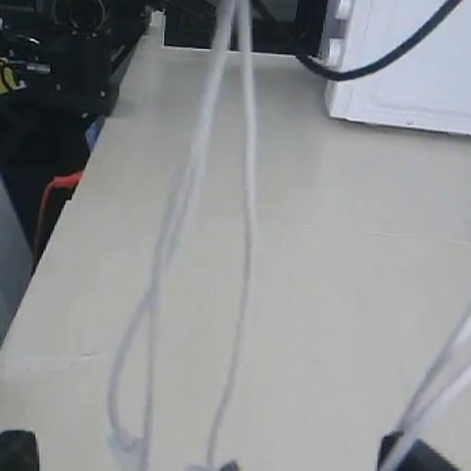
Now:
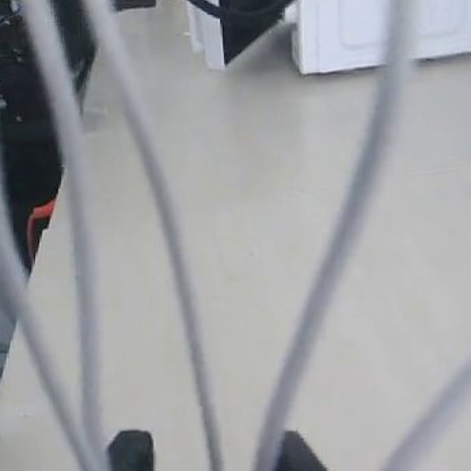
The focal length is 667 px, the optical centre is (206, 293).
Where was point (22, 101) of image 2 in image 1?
[65, 72]
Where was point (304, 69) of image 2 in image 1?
[332, 113]
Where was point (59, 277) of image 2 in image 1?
[75, 247]
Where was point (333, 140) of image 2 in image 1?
[347, 185]
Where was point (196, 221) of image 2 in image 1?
[210, 228]
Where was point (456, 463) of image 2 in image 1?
out of view
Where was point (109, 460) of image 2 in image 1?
on the gripper
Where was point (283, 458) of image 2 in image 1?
on the gripper
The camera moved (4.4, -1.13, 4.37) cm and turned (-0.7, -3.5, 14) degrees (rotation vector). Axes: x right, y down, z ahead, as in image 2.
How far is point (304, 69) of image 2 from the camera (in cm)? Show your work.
In image 1: (332, 113)
Lens distortion: small
Without the rotation = (332, 113) rotated by (0.7, 3.5, -14) degrees = (326, 72)
Disparity in x = 326 - 304 = 22 px
Pixels from centre = 326 - 206 = 120 px
Depth = (focal length * move right - pixels from centre * move ahead) / disparity = (667 * 4.4 - 120 * 4.37) / 22 = (2934.8 - 524.4) / 22 = 2410.4 / 22 = 109.6 cm
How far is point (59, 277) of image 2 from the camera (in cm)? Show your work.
In image 1: (75, 247)
Lens distortion: small
Without the rotation = (75, 247) rotated by (0.7, 3.5, -14) degrees = (108, 267)
Disparity in x = 108 - 59 = 49 px
Pixels from centre = 108 - 206 = -98 px
Depth = (focal length * move right - pixels from centre * move ahead) / disparity = (667 * 4.4 - (-98) * 4.37) / 49 = (2934.8 - (-428.26)) / 49 = 3363.06 / 49 = 68.6 cm
